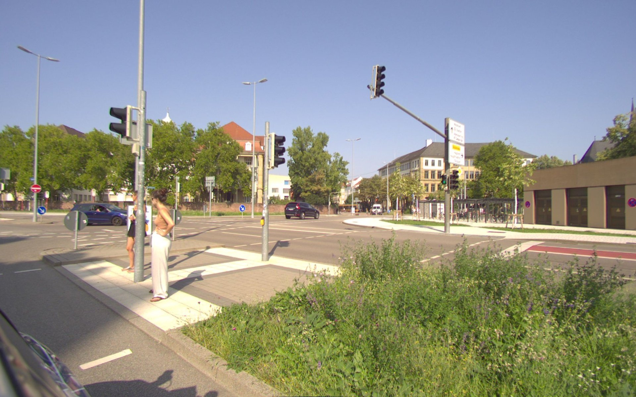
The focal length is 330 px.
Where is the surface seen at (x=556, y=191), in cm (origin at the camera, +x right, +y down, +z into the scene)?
(1917, -42, 2605)

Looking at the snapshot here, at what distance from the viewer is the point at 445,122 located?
59.9 feet

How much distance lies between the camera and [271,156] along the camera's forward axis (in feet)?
26.8

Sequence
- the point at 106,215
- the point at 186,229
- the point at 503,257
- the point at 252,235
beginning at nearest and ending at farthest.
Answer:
1. the point at 503,257
2. the point at 252,235
3. the point at 186,229
4. the point at 106,215

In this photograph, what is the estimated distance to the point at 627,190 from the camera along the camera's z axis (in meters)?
21.1

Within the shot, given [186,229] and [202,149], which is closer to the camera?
[186,229]

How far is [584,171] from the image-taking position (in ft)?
77.6

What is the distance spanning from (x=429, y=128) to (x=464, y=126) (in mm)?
3858

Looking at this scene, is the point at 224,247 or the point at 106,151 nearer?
the point at 224,247

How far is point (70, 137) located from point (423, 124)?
242 ft

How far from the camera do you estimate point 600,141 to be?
65506 millimetres

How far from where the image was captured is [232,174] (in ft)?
234

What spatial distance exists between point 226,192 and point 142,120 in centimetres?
6307

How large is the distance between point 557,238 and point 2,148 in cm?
9536

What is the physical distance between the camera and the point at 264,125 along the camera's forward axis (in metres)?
8.26

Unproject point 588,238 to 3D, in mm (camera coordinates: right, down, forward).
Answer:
(11559, 1689, 13852)

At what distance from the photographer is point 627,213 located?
20.9 meters

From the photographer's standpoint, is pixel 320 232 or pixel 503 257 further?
pixel 320 232

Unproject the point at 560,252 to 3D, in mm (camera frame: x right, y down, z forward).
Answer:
(7435, 1613, 9944)

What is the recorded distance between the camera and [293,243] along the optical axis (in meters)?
12.3

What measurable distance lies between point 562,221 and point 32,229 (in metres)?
36.3

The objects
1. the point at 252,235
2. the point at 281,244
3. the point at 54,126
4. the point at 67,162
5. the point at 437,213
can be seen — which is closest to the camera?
the point at 281,244

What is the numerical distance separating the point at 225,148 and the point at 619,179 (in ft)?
196
